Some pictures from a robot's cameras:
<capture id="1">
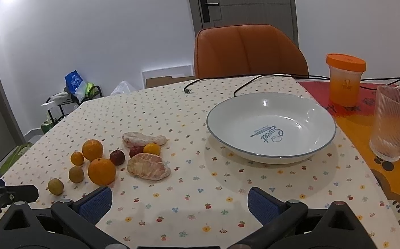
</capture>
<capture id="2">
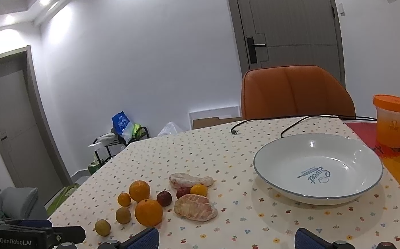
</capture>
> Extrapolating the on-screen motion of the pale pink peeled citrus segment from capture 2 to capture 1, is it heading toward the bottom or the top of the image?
the top
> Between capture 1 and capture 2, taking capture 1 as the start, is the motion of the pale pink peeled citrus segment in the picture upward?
no
